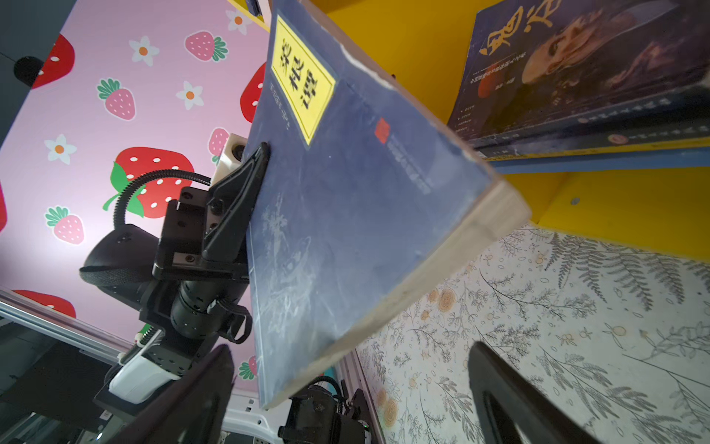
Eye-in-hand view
To decrease the gap between the dark portrait book at pixel (568, 63) and the yellow label at pixel (307, 82) by moving only the dark portrait book at pixel (568, 63), do I sweep it left or right in the image?

left

If this photo were mirrored horizontally, would the dark portrait book at pixel (568, 63) appear to the right or left of the yellow label at pixel (307, 82)?

left

Someone says the yellow label at pixel (307, 82) is farther from the camera than the navy book at pixel (383, 202). Are they right?

yes

